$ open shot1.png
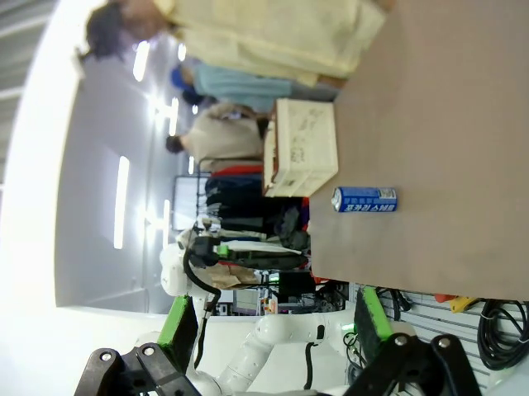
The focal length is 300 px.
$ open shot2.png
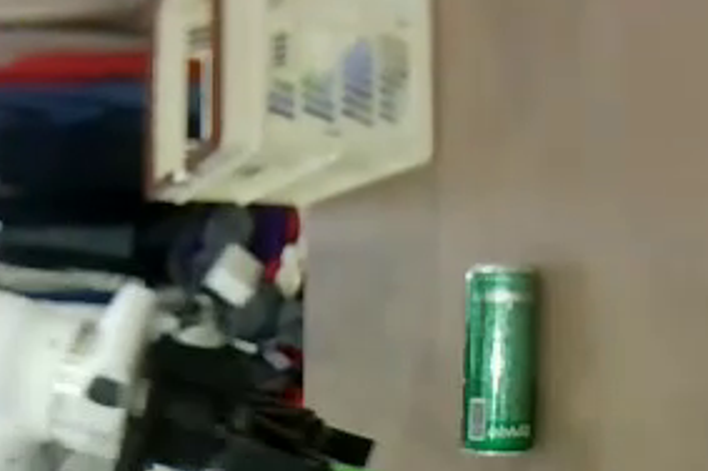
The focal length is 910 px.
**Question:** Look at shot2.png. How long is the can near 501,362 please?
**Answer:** About 127mm.

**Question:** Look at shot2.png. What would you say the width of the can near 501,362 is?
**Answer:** roughly 51mm

